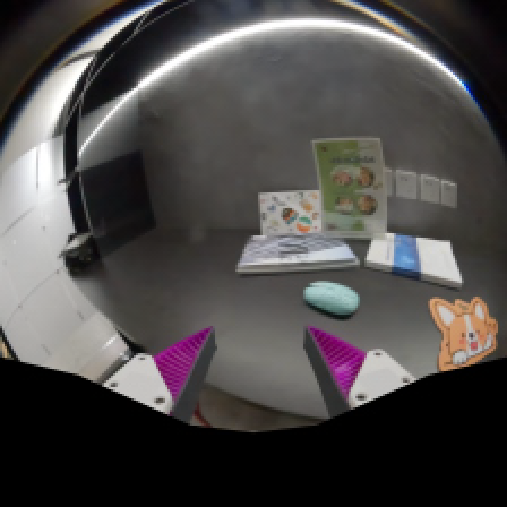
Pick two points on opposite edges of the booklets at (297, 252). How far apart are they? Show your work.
Actual size ≈ 30.9 cm
Opposite edges: (240, 255), (351, 251)
Size in pixels = sqrt((351 - 240)^2 + (255 - 251)^2) = 111 px
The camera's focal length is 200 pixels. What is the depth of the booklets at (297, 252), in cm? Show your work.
Depth = focal length * actual size / size in pixels = 200 * 30.9 / 111 = 55.7 cm
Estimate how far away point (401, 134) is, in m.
0.409
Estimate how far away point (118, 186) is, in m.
0.776
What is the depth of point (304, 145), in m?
0.581
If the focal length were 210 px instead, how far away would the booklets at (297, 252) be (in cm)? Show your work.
Depth = focal length * actual size / size in pixels = 210 * 30.9 / 111 = 58.5 cm
